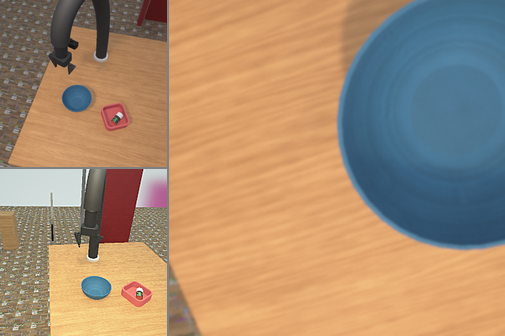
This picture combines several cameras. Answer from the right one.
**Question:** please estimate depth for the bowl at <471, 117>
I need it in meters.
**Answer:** 0.352

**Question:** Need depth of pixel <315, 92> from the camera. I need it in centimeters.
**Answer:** 35.8

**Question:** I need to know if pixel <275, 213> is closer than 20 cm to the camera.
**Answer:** No.

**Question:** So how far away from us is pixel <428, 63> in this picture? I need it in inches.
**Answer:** 13.5

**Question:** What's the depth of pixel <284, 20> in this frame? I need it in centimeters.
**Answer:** 34.7

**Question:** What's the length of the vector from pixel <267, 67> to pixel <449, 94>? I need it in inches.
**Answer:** 4.9

